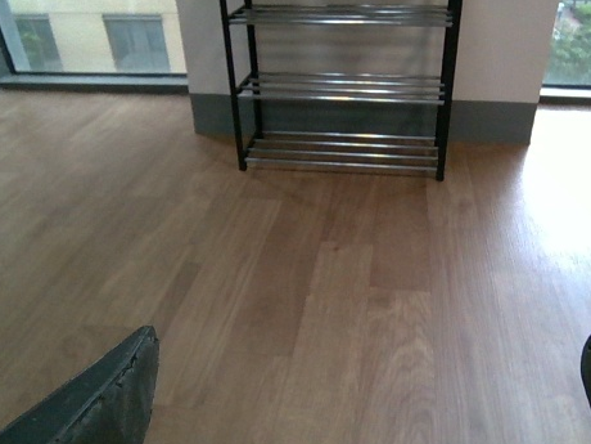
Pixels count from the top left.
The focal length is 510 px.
### Let me check the distance from pixel x=73, y=326 to pixel x=226, y=202. [cm]
44.1

### Find the real distance, not the image one, between pixel x=249, y=265 and pixel x=89, y=303. [cm]
27.8

### Pixel x=21, y=125 and pixel x=392, y=227: distance, in cm?
120.8

